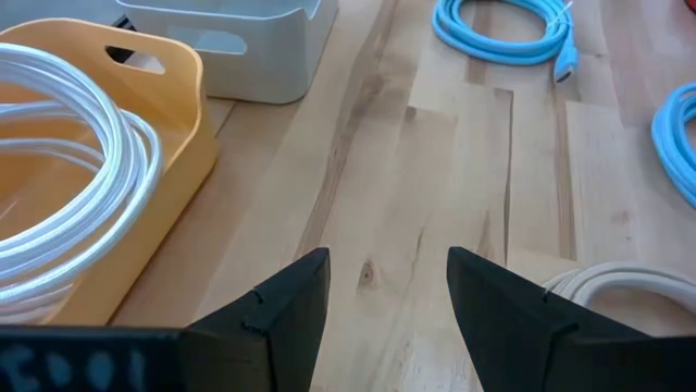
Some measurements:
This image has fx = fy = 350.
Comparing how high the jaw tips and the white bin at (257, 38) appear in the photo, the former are lower.
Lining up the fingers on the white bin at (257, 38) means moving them 8.0 centimetres to the left and 7.9 centimetres up.
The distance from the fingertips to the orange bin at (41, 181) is 28.8 centimetres.
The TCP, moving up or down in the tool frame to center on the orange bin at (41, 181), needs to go 2.1 centimetres down.
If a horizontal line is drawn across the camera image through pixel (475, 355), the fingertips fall above it.
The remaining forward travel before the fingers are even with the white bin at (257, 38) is 18.7 centimetres.
